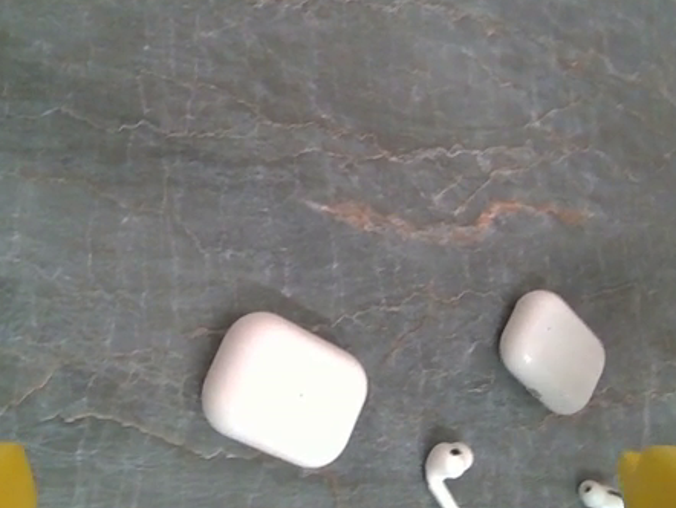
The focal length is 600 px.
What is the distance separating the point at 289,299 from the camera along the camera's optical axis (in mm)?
234

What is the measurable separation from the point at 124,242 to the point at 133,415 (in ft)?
0.191

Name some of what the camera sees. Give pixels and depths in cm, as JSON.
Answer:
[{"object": "top white case", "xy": [286, 389], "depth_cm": 20.8}]

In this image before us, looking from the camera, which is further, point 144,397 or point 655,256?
point 655,256

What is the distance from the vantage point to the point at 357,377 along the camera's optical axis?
0.226m

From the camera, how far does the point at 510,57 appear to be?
1.025 feet

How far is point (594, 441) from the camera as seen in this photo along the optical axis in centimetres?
32.3

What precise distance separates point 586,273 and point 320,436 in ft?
0.625

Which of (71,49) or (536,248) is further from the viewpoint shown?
(536,248)

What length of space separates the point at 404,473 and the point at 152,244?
0.142 meters

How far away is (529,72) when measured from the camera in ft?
1.051

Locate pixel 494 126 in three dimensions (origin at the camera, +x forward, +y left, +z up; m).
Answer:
(0.302, -0.078, 0.064)

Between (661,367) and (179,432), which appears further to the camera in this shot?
(661,367)

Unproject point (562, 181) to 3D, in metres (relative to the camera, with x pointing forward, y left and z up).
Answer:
(0.326, -0.120, 0.039)

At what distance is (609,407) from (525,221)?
11.7cm

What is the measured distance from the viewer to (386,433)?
252 millimetres

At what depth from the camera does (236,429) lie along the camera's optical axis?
0.663ft

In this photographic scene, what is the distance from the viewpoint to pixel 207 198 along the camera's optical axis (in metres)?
0.219
